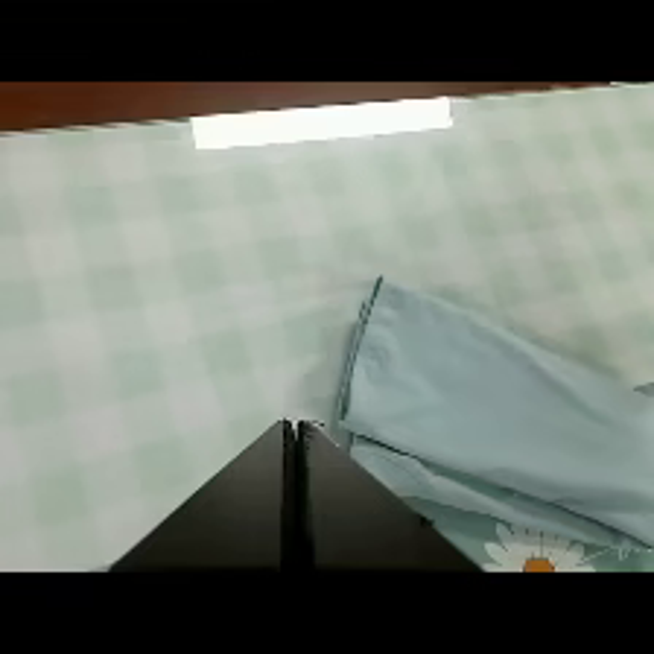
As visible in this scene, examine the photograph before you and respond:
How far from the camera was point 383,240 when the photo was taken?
2.301 feet

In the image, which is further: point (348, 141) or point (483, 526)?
point (348, 141)

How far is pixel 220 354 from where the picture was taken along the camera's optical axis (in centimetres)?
60.1

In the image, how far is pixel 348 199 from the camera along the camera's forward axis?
0.704 m

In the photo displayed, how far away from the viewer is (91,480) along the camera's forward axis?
53.1cm

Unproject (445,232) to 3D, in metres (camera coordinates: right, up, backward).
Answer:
(0.147, 0.111, -0.732)

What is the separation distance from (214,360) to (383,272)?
197 mm

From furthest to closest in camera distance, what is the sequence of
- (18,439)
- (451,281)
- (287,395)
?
(451,281), (287,395), (18,439)

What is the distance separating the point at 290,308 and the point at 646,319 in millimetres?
422

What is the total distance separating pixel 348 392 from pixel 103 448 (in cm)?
21.7

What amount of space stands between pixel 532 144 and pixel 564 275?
170 millimetres

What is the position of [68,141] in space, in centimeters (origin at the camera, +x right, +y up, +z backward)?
(-20.9, 17.5, -62.3)

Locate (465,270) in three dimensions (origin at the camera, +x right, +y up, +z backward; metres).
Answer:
(0.166, 0.071, -0.724)

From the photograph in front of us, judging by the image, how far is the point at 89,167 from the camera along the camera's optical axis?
2.035ft

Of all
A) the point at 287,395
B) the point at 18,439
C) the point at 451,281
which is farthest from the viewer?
the point at 451,281

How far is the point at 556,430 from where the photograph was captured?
69.2 centimetres

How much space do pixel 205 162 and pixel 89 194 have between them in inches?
4.54

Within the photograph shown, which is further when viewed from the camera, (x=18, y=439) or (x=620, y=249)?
(x=620, y=249)

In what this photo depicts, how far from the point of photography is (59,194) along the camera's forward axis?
1.978 feet

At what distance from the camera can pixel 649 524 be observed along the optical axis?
69.2cm

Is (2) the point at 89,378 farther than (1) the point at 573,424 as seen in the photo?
No

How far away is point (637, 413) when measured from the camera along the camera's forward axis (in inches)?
28.94

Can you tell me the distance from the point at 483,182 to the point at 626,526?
385mm
